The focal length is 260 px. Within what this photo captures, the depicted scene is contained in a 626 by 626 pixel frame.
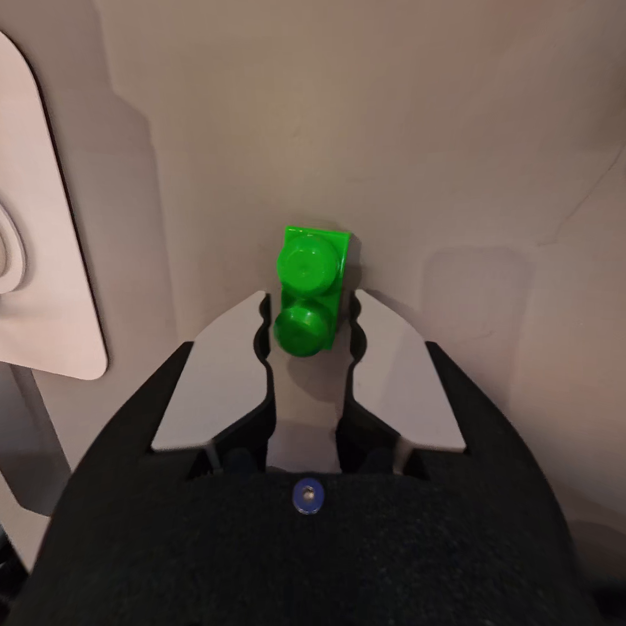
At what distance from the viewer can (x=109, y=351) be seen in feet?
0.691

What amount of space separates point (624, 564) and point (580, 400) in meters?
0.145

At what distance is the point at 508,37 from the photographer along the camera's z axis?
0.334 feet

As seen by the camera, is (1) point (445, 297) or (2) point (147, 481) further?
(1) point (445, 297)

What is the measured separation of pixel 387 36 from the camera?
0.358 feet

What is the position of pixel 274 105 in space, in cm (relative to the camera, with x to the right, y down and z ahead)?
(-1.9, -10.0, 12.6)

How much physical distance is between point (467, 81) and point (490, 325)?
0.372ft

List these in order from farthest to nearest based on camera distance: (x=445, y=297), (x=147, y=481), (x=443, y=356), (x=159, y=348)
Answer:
(x=159, y=348), (x=445, y=297), (x=443, y=356), (x=147, y=481)

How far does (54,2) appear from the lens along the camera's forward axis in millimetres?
129

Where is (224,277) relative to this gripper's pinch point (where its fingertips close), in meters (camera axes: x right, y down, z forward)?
(-0.055, -0.013, 0.023)

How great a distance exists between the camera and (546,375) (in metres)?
0.146

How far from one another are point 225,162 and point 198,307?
0.297 feet

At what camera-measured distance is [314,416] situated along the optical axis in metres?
0.192

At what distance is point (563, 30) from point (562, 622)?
0.171 metres

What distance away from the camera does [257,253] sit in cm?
15.5

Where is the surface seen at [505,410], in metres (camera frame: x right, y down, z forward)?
(0.117, 0.059, 0.159)

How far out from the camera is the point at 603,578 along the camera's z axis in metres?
0.190

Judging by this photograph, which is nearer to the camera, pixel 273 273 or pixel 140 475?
pixel 140 475

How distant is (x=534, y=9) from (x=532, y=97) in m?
0.028

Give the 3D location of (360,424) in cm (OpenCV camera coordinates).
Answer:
(1.3, 3.0, 7.0)

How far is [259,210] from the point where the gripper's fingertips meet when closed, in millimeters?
55

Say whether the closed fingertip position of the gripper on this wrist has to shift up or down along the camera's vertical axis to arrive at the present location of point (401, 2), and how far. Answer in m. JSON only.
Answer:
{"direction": "up", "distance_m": 0.114}

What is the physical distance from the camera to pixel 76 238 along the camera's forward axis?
178 mm

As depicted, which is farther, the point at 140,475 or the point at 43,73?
the point at 43,73

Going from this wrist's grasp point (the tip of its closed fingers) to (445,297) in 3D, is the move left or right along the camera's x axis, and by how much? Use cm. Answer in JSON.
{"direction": "right", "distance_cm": 7.3}

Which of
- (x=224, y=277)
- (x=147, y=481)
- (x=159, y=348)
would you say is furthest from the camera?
(x=159, y=348)

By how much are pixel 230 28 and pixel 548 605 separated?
0.202 m
